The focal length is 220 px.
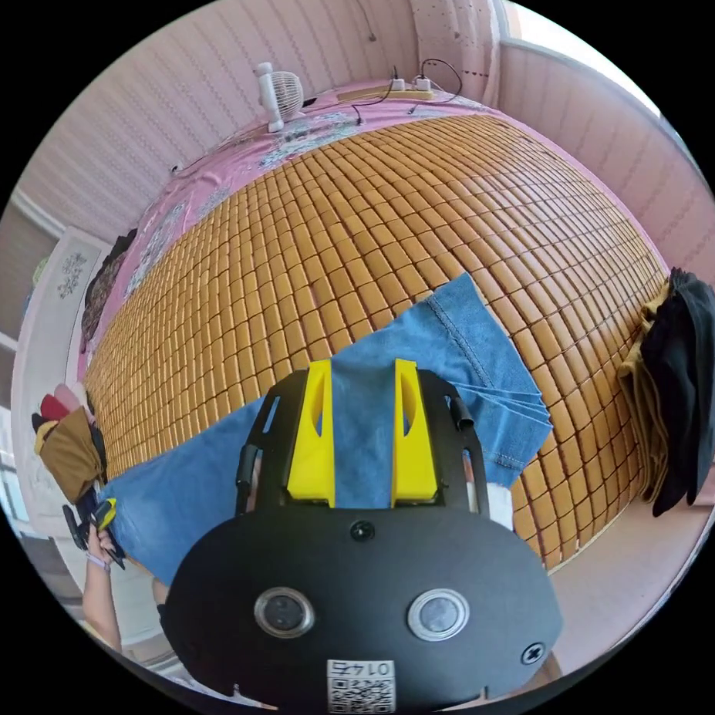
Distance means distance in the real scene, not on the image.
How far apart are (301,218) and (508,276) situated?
0.871 feet

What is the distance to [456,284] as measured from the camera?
174 mm

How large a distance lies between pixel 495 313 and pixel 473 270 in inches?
1.92

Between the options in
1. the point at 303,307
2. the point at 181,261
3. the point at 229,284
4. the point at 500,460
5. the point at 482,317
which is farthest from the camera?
the point at 181,261

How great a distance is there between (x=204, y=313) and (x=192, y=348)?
0.05m

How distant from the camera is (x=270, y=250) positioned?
0.26m

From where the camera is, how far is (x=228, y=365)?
22.4 cm

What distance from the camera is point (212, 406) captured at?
0.22m

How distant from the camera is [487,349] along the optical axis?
155mm

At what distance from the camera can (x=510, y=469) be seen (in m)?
0.13

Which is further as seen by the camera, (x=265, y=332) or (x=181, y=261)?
(x=181, y=261)

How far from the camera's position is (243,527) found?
0.04m

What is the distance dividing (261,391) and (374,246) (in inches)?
7.49

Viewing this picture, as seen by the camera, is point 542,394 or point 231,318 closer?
point 542,394

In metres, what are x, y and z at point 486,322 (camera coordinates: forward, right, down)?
(0.159, 0.106, -0.029)

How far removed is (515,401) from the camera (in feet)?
0.45

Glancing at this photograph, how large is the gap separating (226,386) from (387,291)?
0.20 metres

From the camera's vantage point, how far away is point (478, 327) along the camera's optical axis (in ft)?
0.53

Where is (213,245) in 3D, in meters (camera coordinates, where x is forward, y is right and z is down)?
(0.301, -0.252, -0.194)

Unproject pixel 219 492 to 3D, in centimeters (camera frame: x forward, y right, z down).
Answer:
(18.3, -15.4, 14.7)

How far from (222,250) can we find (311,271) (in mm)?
194

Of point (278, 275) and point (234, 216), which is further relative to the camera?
point (234, 216)

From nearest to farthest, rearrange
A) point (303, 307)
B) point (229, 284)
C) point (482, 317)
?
point (482, 317) → point (303, 307) → point (229, 284)
